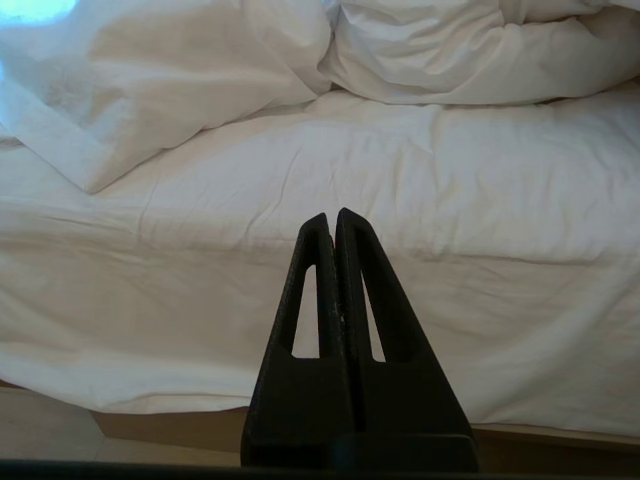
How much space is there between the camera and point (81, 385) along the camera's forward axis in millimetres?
524

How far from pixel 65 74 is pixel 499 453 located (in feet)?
2.116

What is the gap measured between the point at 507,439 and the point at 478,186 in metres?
0.297

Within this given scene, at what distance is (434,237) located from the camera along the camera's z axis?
39.8cm

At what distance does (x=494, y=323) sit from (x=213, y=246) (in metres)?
0.281

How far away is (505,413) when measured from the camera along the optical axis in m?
0.476

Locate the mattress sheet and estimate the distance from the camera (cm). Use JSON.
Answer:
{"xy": [401, 199], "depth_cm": 41.3}

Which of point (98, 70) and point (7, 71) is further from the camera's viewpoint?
point (7, 71)

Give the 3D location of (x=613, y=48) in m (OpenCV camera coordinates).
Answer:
(0.315, -0.207, 0.489)

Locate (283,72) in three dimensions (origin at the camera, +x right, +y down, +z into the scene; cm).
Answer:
(-4.3, -19.4, 50.2)

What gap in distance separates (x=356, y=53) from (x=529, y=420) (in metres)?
0.467

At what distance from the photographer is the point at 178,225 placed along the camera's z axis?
413mm

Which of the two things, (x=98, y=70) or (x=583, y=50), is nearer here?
(x=98, y=70)

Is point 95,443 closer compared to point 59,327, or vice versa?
point 59,327

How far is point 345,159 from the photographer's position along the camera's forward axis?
1.461 feet

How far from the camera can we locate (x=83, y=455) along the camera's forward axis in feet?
2.511

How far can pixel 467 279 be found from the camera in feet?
1.341

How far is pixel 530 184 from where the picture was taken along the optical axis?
0.422 meters
